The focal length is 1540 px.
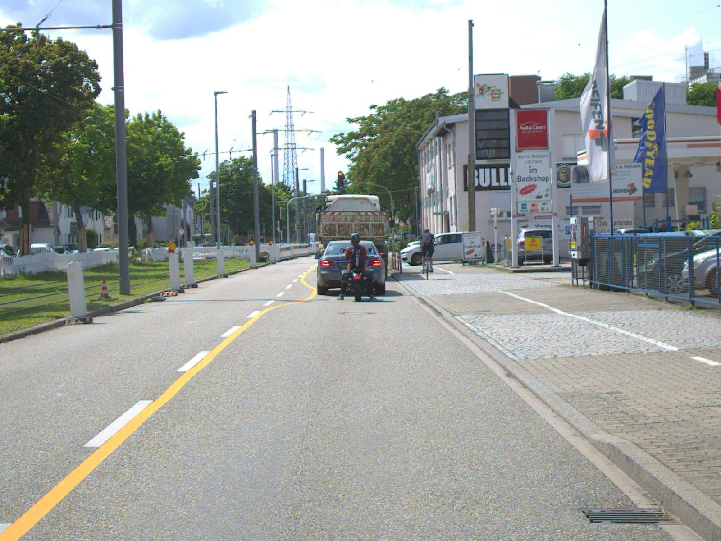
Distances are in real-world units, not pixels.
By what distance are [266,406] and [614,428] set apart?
3.28 meters

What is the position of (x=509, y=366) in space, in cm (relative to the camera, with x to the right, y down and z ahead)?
(176, 113, 1824)

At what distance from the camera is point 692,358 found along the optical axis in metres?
17.7

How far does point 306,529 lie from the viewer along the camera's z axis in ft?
26.9

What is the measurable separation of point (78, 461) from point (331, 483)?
6.39 ft

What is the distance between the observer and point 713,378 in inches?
613

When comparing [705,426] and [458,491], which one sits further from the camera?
[705,426]

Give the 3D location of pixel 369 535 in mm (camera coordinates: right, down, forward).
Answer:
(49, 1383, 8124)

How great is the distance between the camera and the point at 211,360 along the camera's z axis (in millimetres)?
18281

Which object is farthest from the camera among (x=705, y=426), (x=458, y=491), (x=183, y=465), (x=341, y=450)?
(x=705, y=426)

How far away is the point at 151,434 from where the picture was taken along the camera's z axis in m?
11.9

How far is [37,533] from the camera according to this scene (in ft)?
26.3

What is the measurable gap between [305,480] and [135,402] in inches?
182

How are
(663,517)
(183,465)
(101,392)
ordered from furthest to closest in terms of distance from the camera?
(101,392) > (183,465) > (663,517)

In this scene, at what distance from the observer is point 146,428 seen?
1224 cm

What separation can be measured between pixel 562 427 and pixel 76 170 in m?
69.3

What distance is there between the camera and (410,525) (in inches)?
326

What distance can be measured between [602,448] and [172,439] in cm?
321

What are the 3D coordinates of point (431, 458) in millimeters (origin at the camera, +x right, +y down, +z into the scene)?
(501, 1312, 10864)

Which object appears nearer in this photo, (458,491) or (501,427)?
(458,491)

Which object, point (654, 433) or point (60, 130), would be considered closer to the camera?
point (654, 433)

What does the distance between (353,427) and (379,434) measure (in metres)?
0.54

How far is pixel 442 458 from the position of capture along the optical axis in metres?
10.8
